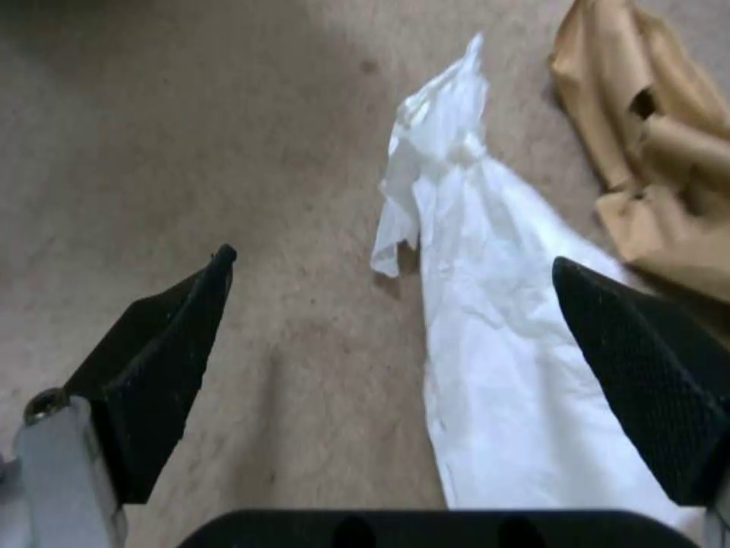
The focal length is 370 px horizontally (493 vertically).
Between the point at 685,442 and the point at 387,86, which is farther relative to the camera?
the point at 387,86

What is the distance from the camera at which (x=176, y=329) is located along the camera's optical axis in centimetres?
9.0

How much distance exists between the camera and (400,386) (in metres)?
0.16

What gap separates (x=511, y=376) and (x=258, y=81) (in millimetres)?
203

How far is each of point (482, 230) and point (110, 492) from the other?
0.546 feet

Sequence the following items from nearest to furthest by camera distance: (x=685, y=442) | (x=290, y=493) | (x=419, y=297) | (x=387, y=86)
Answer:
(x=685, y=442) → (x=290, y=493) → (x=419, y=297) → (x=387, y=86)

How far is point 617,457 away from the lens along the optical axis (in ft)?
0.47

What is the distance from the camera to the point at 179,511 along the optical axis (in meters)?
0.13

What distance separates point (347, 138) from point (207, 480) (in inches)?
6.28

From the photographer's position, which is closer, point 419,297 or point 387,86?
point 419,297

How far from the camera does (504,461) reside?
14.7 centimetres

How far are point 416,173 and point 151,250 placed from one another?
134 mm

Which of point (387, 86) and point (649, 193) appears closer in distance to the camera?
point (649, 193)

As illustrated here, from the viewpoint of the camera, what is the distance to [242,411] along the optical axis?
0.15m

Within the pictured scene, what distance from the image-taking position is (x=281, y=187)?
0.21m

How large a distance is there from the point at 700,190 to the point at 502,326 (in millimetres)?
122

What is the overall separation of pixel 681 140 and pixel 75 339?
11.39 inches

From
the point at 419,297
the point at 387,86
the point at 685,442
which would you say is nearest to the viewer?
the point at 685,442

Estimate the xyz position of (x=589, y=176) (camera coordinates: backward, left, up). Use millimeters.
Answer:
(-238, -144, 47)

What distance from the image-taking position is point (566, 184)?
23.3 cm

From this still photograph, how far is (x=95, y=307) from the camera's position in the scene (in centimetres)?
16.1

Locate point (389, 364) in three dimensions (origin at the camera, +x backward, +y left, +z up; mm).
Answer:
(-168, -11, -30)

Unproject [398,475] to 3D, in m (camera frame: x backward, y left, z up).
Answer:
(-0.148, -0.013, -0.060)
